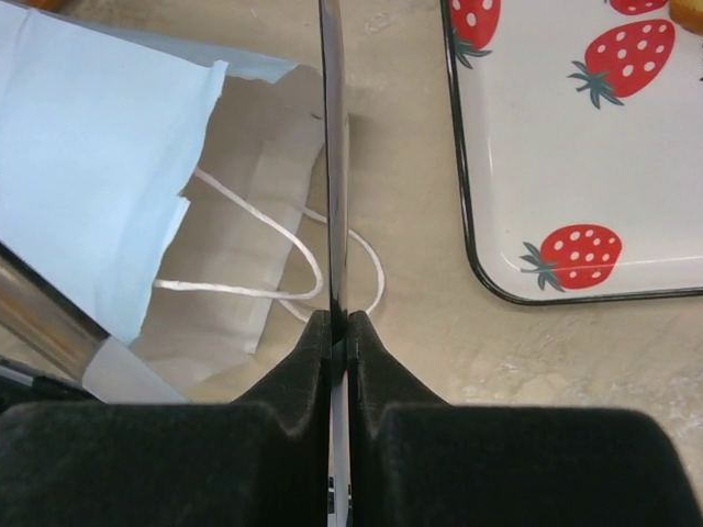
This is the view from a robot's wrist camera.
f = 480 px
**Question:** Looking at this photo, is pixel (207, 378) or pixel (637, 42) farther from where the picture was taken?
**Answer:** Pixel (207, 378).

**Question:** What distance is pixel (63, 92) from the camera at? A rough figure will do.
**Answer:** 337 millimetres.

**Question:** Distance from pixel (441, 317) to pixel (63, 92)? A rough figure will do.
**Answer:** 322 millimetres.

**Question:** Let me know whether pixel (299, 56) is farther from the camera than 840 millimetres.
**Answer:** No.

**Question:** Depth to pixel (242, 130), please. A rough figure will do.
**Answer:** 410 millimetres.

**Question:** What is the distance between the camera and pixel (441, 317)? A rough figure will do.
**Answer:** 363 millimetres.

